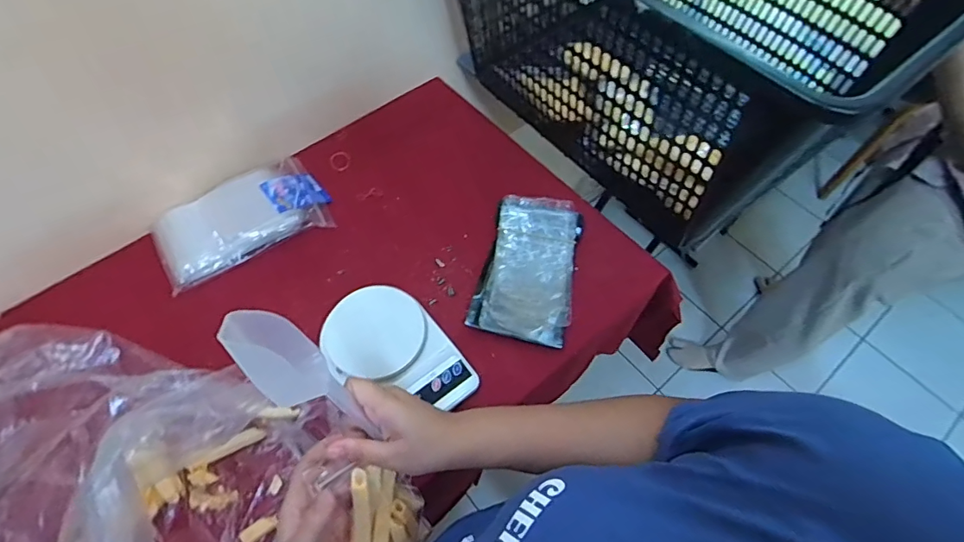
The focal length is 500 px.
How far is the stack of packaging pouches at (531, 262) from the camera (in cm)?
63.6
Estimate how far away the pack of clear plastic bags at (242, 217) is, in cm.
66.9
